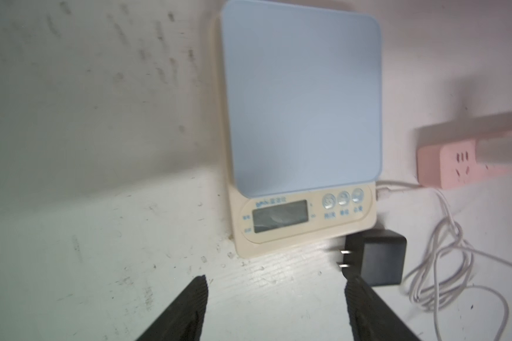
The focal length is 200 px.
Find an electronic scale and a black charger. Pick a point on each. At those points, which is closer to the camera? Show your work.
Electronic scale: at (298, 57), depth ≈ 14.2 cm
Black charger: at (374, 247), depth ≈ 18.3 cm
Depths: 14.2 < 18.3
Closer to the camera: electronic scale
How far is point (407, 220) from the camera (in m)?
0.23
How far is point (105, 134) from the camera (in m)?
0.14
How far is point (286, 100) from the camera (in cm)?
14.3
